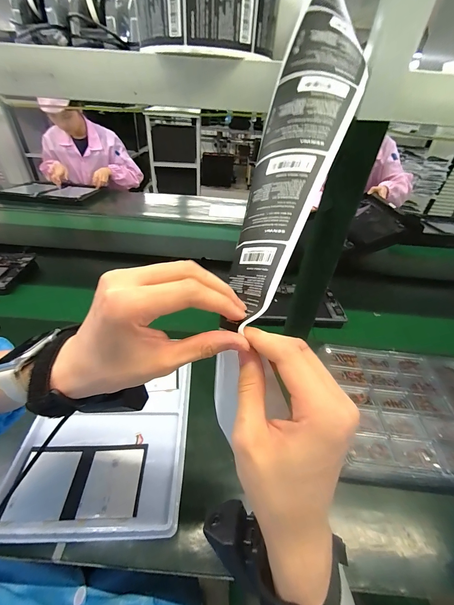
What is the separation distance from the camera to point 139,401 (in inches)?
9.42

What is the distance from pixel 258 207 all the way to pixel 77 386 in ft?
0.66

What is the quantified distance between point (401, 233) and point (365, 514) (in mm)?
872

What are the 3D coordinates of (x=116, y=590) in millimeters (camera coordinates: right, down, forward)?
(-154, 402, 350)

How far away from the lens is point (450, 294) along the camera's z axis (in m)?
0.84

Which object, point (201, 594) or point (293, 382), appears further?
point (201, 594)

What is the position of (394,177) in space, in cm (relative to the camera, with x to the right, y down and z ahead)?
(78.8, -58.5, 127.8)

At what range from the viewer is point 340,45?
25.1 cm

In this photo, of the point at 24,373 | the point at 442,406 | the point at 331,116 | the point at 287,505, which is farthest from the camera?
the point at 442,406

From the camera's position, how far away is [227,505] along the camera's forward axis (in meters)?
0.21

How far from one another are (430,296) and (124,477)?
93.8cm

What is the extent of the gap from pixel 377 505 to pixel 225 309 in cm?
49.2

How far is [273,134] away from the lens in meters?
0.24

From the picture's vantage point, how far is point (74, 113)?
1.26 meters

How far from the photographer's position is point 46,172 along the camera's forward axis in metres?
1.48

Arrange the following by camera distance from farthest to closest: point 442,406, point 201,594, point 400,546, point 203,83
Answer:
point 201,594, point 442,406, point 400,546, point 203,83

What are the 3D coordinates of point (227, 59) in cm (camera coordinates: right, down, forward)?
(0.0, -28.4, 31.9)

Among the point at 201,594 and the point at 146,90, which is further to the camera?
the point at 201,594

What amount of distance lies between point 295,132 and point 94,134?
1.54 m

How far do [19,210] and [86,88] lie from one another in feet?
3.70

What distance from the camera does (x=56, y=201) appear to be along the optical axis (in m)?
1.21

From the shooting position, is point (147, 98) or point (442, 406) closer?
point (147, 98)

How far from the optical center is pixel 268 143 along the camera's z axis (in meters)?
0.25
